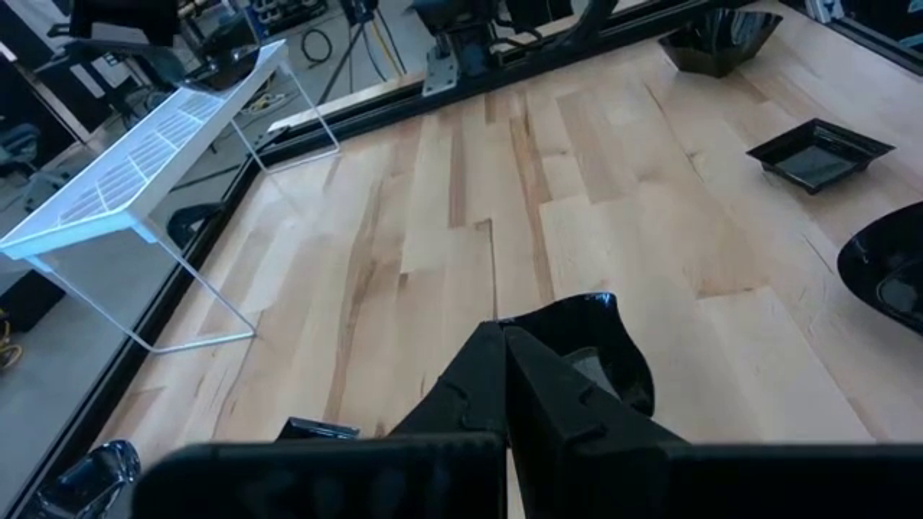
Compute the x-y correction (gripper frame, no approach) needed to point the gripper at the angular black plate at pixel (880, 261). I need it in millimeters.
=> Move 216 millimetres right and 30 millimetres down.
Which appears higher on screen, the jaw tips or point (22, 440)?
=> The jaw tips are higher in the photo.
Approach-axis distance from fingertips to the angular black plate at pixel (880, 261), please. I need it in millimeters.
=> About 143 millimetres.
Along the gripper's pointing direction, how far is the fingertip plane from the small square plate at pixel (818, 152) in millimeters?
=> That'd be 265 millimetres.
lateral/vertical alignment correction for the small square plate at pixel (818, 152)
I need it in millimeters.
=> Approximately 257 millimetres right and 15 millimetres up.
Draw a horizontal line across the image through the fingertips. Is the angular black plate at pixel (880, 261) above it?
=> Yes.
